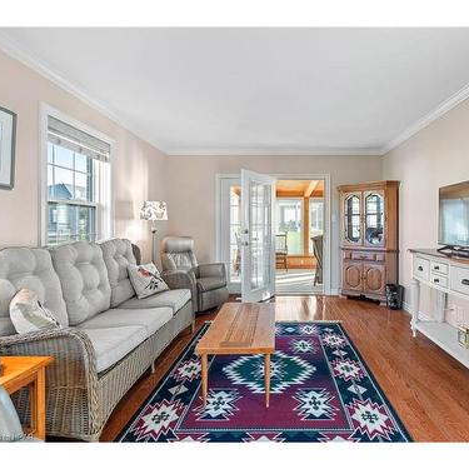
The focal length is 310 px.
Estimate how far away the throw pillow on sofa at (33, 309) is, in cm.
173.2
